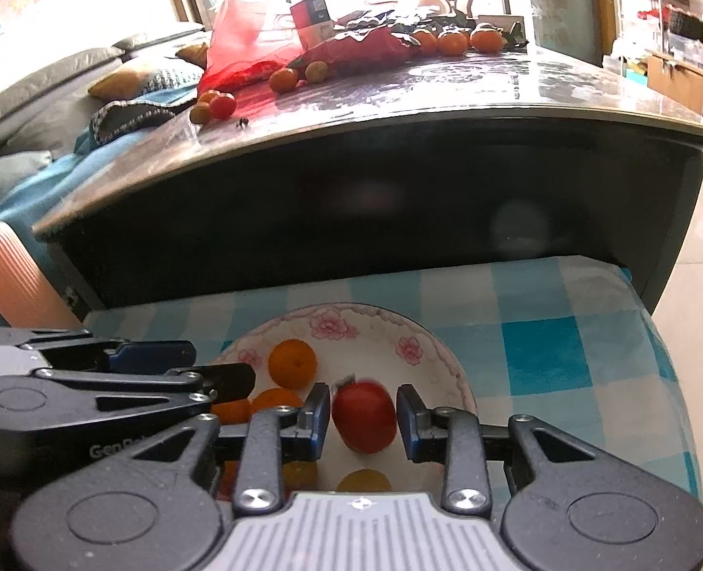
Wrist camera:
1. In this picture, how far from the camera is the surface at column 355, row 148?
Approximately 0.206 m
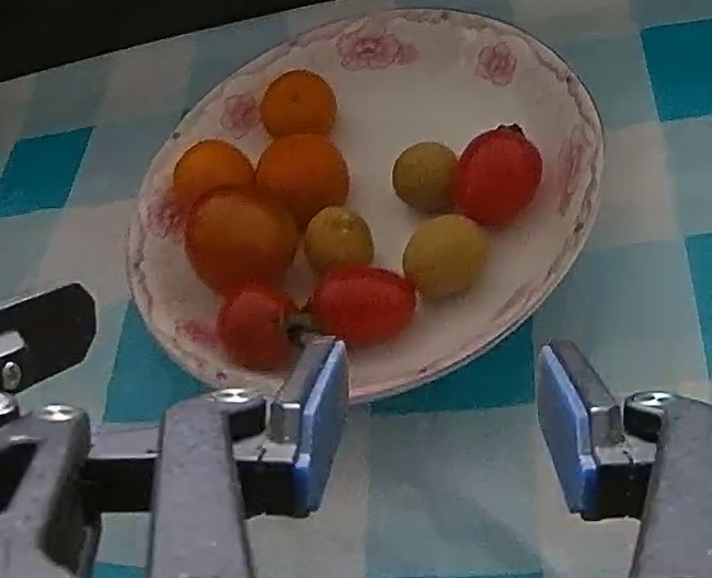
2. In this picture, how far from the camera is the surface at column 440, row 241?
Approximately 0.266 m
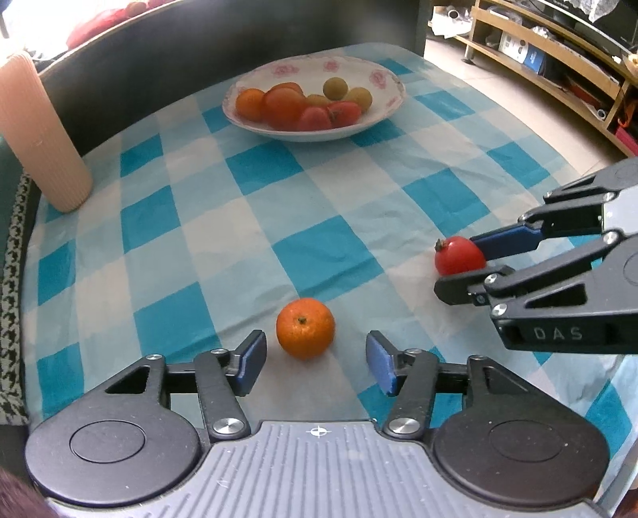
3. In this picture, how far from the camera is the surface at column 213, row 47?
Approximately 0.275 m
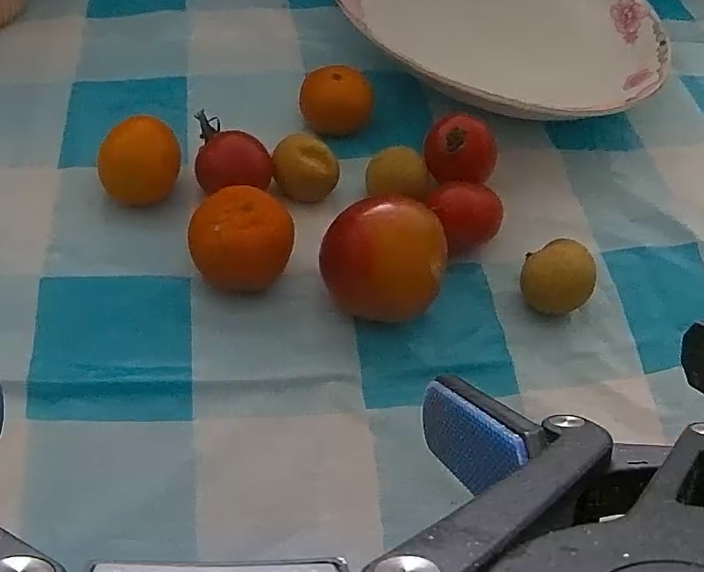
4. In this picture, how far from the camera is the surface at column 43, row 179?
Approximately 0.242 m
